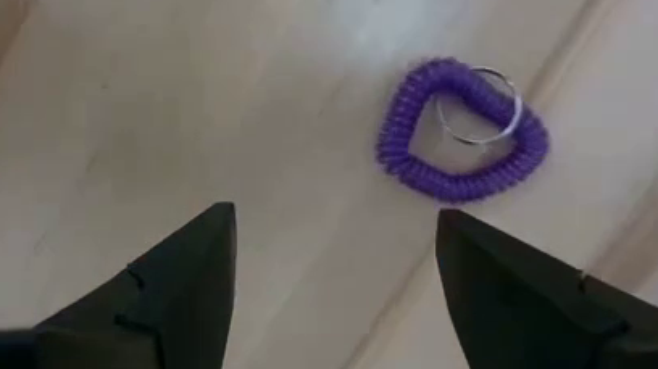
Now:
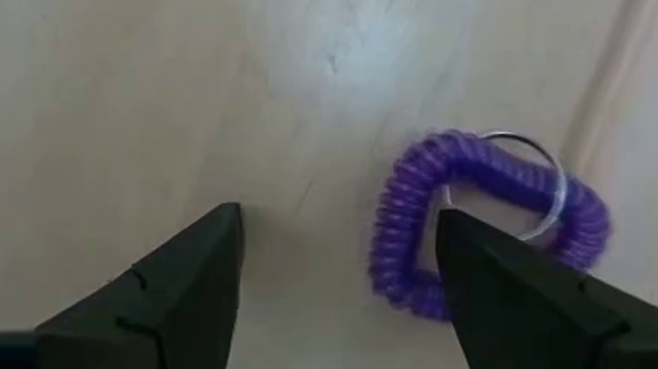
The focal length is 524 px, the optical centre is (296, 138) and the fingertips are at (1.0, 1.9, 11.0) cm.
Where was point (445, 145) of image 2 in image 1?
[444, 67]
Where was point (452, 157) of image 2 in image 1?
[447, 76]
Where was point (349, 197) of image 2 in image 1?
[369, 94]
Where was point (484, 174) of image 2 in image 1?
[467, 93]
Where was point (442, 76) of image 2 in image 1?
[451, 20]
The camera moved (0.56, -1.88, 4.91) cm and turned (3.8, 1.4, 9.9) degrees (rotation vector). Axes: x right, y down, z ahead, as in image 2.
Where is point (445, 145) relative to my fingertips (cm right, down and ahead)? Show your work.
Match in image 1: (444, 67)
Lens distortion: small
With the camera's turn undone = (444, 67) rotated by (-3.8, -1.4, -9.9) degrees = (418, 79)
Shift in y = 79 - 145 = -66 px
Pixels from centre = 79 - 138 = -59 px
Depth = (focal length * move down - pixels from centre * move ahead) / shift = (524 * (-1.88) - (-59) * 4.91) / (-66) = (-985.12 - (-289.69)) / (-66) = -695.43 / (-66) = 10.5 cm
Right of the camera = (x - centre x) * depth / focal length = (445 - 296) * 10.5 / 524 = 3.0 cm
Down from the camera = (y - centre y) * depth / focal length = (145 - 138) * 10.5 / 524 = 0.1 cm
From the fingertips = (right, down, depth) - fingertips = (3.0, 0.1, 10.5) - (1.0, 1.9, 11.0) = (2.0, -1.8, -0.5) cm
Is that point where the fingertips would close? no
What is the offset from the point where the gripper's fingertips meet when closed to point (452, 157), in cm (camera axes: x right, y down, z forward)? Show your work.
Match in image 1: (447, 76)
Lens distortion: small
With the camera's turn undone = (447, 76) rotated by (-3.8, -1.4, -9.9) degrees = (423, 88)
Shift in y = 88 - 157 = -69 px
Pixels from centre = 88 - 138 = -50 px
Depth = (focal length * move down - pixels from centre * move ahead) / shift = (524 * (-1.88) - (-50) * 4.91) / (-69) = (-985.12 - (-245.5)) / (-69) = -739.62 / (-69) = 10.7 cm
Right of the camera = (x - centre x) * depth / focal length = (452 - 296) * 10.7 / 524 = 3.2 cm
Down from the camera = (y - centre y) * depth / focal length = (157 - 138) * 10.7 / 524 = 0.4 cm
From the fingertips = (right, down, depth) - fingertips = (3.2, 0.4, 10.7) - (1.0, 1.9, 11.0) = (2.2, -1.5, -0.3) cm
Is that point where the fingertips would close? maybe
